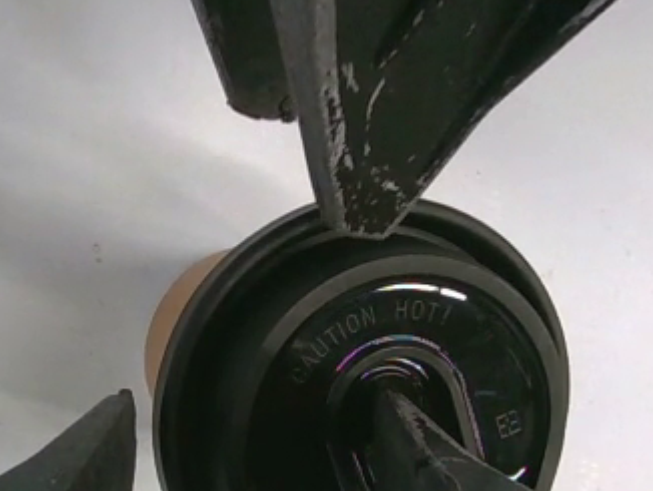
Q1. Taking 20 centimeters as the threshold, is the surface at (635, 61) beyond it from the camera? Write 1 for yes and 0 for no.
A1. 1

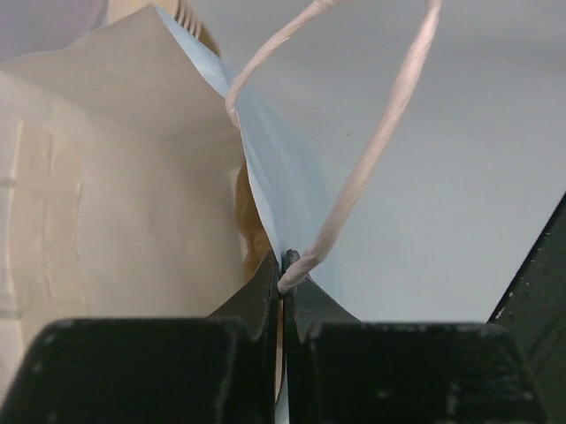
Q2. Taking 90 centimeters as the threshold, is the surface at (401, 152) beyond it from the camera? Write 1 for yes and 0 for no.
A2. 0

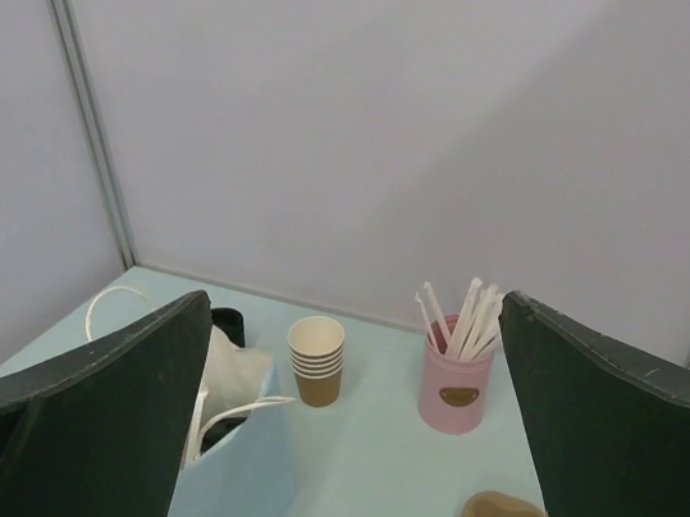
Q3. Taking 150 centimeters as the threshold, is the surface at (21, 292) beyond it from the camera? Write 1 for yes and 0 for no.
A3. 0

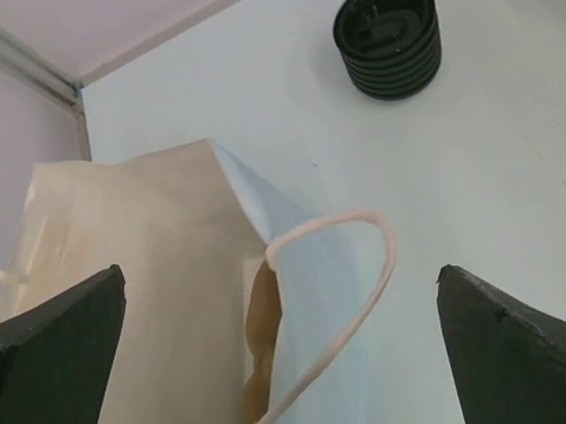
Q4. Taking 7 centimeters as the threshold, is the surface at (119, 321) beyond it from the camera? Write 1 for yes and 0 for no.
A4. 1

